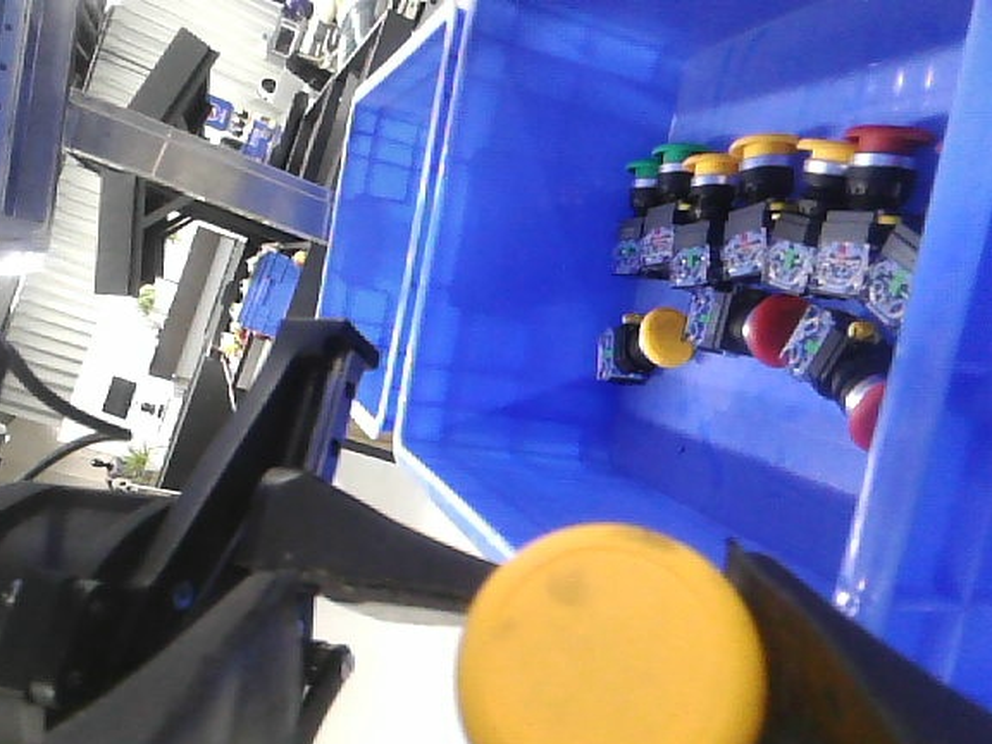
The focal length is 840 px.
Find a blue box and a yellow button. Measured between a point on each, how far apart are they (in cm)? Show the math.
Blue box: pixel (514, 310), depth ≈ 58.3 cm
Yellow button: pixel (608, 672), depth ≈ 8.8 cm
Gap across the image ≈ 8.8 cm
Depth gap = 58.3 - 8.8 = 49.5 cm
Total distance = √(gap across the image² + depth gap²) = √(8.8² + 49.5²) = 50.3 cm
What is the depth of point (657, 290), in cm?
56.6
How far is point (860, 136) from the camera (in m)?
0.373
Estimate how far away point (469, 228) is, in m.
0.564
